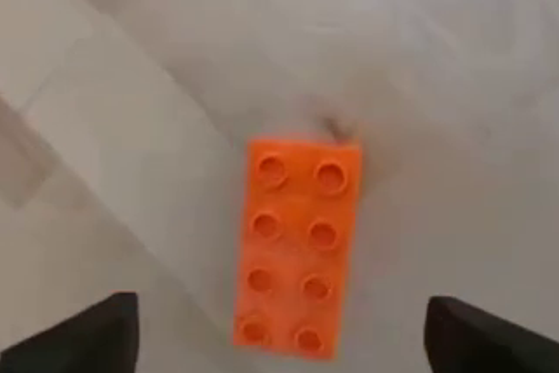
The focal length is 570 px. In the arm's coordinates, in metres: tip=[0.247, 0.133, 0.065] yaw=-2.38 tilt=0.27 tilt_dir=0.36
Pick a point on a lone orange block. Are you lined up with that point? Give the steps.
Lone orange block: at (298, 248)
Spot straight below the gripper: (315, 242)
Gap right in the picture ≈ -0.005 m
Gap up in the picture ≈ -0.002 m
Picture right, in the arm's axes = (cos(yaw), sin(yaw)) = (cos(-2.38), sin(-2.38)) = (-0.724, -0.690)
Picture up, in the arm's axes = (-sin(yaw), cos(yaw)) = (0.690, -0.724)
Move = gap right × picture right + gap up × picture up = -0.005 × (-0.724, -0.690) + (-0.002) × (0.690, -0.724) = (0.002, 0.005) m
New position = tip + move = (0.247, 0.133) + (0.002, 0.005) = (0.249, 0.138) m
Distance to move = √(0.002² + 0.005²) = 0.005 m
Lined up (within 0.02 m)? 0.005 < 0.02, so yes
